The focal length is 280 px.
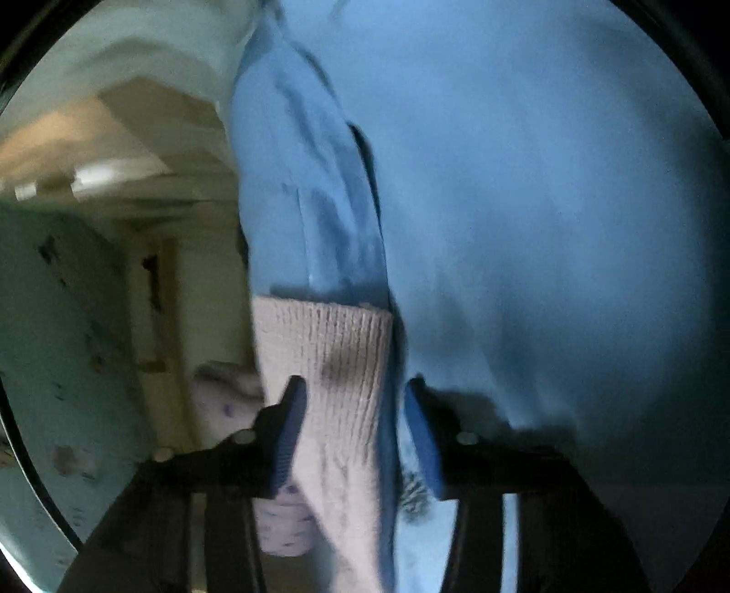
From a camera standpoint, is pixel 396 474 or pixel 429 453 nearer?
pixel 429 453

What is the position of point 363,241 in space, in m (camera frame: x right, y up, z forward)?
(0.005, 0.031, 0.127)

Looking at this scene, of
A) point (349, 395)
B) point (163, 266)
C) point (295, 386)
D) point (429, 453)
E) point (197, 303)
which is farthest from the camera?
point (197, 303)

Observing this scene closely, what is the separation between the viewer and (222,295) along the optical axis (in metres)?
1.191

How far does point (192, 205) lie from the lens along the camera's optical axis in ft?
2.449

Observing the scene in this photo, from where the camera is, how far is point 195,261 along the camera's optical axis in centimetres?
113.8

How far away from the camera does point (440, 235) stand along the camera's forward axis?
0.098 m

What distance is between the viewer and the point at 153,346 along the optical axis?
1116 millimetres

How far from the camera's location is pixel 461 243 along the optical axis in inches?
3.58

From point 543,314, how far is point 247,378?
0.910m

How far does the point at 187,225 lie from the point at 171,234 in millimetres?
90

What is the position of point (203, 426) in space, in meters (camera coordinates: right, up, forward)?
(-0.771, -0.597, 1.196)

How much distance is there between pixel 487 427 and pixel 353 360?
67 millimetres

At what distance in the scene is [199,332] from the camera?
1.186 meters

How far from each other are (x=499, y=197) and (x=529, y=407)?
0.069 meters

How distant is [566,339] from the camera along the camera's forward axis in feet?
0.199

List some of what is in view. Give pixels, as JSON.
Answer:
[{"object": "ribbed cuff", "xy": [329, 338]}]

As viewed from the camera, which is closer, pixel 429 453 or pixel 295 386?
pixel 429 453
